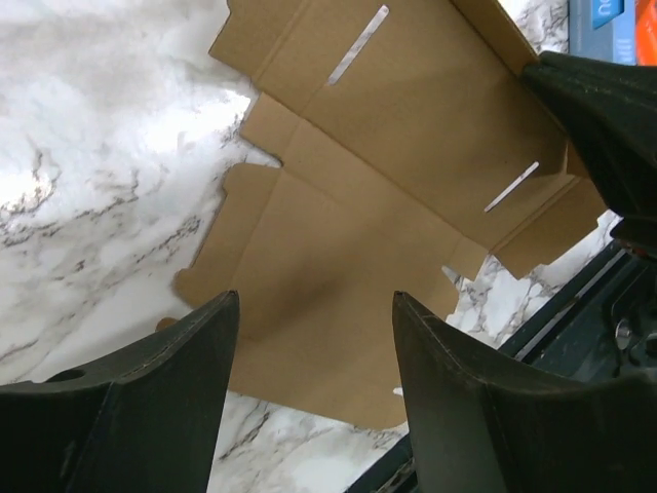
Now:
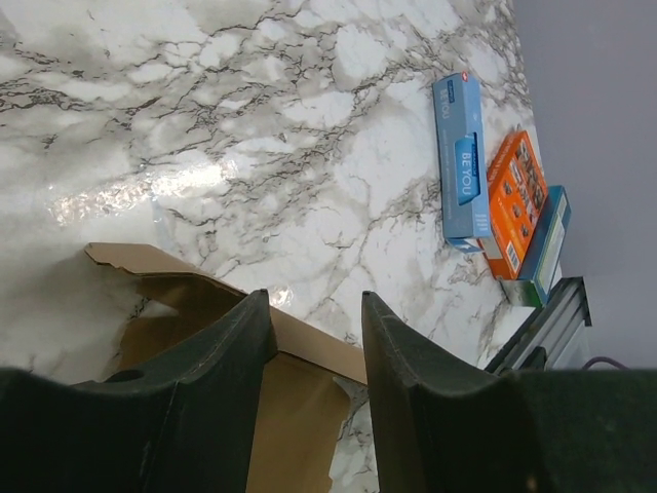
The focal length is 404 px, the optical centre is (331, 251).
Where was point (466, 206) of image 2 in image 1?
[604, 29]
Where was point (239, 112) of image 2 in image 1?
out of view
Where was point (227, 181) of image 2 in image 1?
out of view
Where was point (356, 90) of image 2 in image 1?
out of view
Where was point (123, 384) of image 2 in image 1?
on the gripper
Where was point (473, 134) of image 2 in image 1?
out of view
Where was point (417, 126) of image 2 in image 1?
out of view
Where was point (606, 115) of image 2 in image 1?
out of view
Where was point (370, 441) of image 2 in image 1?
[483, 300]
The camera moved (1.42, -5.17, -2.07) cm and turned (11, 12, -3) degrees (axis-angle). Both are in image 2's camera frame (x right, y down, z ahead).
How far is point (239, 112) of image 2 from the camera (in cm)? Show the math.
In image 1: out of view, so can't triangulate
Depth by eye ≈ 24.5 cm
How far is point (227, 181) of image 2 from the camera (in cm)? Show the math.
In image 1: out of view, so can't triangulate
Depth by eye ≈ 23.6 cm
